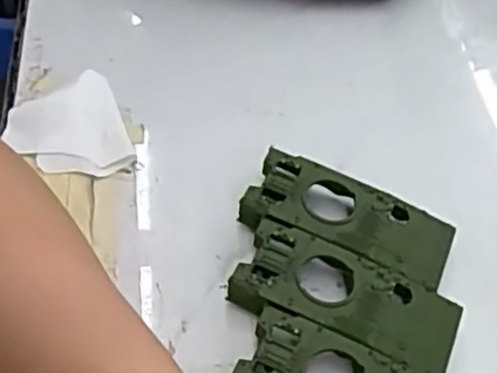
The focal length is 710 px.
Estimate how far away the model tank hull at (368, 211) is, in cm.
36.7
